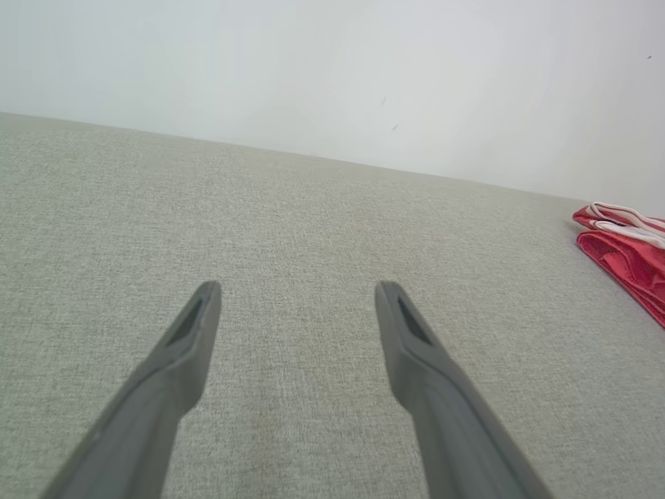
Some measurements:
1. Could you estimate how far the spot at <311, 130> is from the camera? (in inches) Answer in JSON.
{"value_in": 22.3}
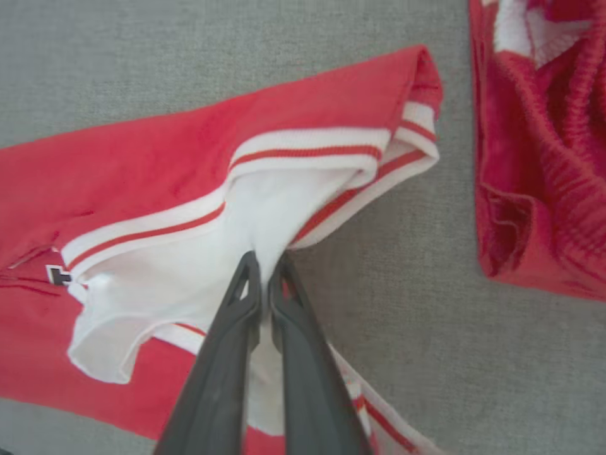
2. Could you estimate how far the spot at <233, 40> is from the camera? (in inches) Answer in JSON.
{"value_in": 5.7}
